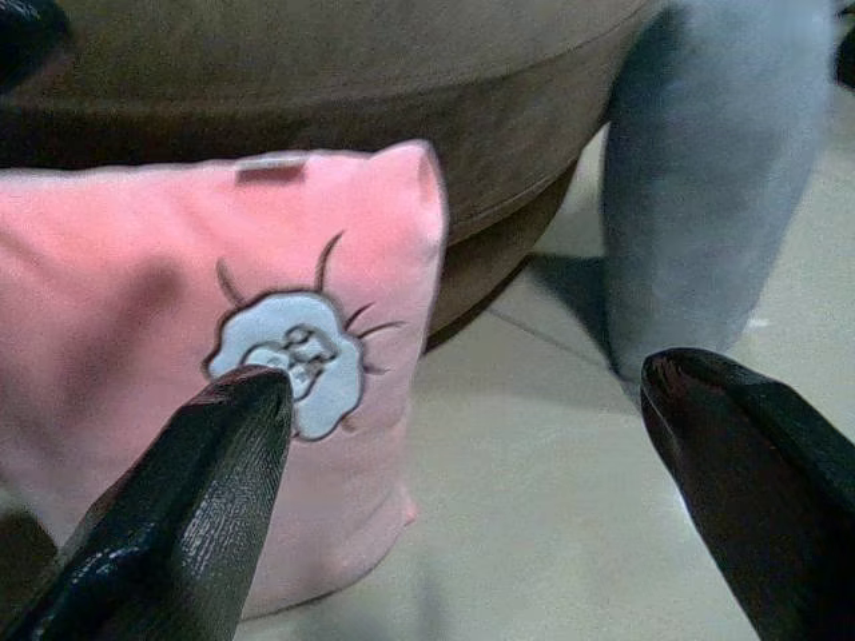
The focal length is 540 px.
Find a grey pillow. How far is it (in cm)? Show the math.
Position in the image: (716, 174)
Edges: (603, 184), (797, 206)
Apparent size = sqrt((797 - 603)**2 + (206 - 184)**2) = 195 px
Physical size ~ 16.1 cm
Distance from the camera = focal length * physical size / apparent size = 540 * 16.1 / 195 = 44.6 cm
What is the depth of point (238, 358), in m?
0.23
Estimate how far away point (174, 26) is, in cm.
25.4
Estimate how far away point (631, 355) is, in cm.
55.2
